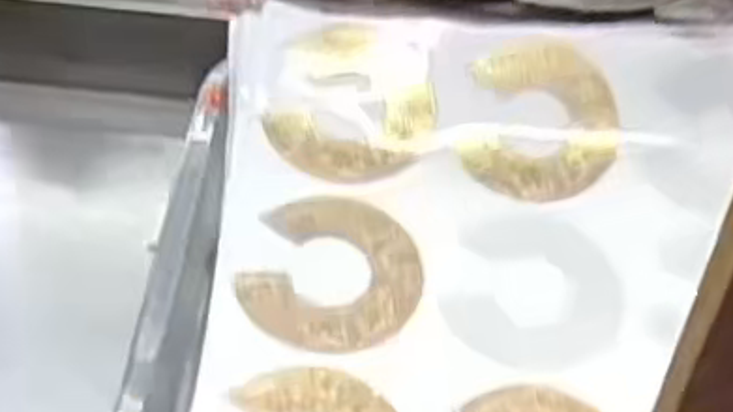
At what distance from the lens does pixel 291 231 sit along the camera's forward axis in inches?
20.84

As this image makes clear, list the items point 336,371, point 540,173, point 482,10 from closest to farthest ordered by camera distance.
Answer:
point 336,371 < point 540,173 < point 482,10

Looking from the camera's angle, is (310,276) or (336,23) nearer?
(310,276)

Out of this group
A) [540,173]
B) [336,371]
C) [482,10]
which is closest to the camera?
[336,371]

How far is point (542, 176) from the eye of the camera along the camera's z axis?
560 mm

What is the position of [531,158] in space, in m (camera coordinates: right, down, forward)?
(0.083, -0.024, 0.563)

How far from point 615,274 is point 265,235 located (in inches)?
6.42

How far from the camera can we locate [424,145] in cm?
56.5

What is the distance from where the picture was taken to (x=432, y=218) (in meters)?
0.54

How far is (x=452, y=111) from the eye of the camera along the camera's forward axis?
569 millimetres

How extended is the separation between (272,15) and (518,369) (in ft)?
0.74

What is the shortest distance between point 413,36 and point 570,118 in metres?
0.09

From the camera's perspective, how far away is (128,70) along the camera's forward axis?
2.231ft

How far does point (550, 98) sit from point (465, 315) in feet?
0.43

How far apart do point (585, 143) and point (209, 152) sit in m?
0.19

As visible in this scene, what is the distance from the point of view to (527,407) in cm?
47.7

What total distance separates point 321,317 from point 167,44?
0.24 m

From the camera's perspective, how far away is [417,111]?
1.863ft

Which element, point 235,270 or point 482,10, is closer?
point 235,270

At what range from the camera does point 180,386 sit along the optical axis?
47.8 centimetres

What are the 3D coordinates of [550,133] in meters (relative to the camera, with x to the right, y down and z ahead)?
(0.093, -0.037, 0.567)

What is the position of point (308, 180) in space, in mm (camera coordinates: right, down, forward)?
(-28, -12, 549)

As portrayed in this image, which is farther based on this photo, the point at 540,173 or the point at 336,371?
the point at 540,173
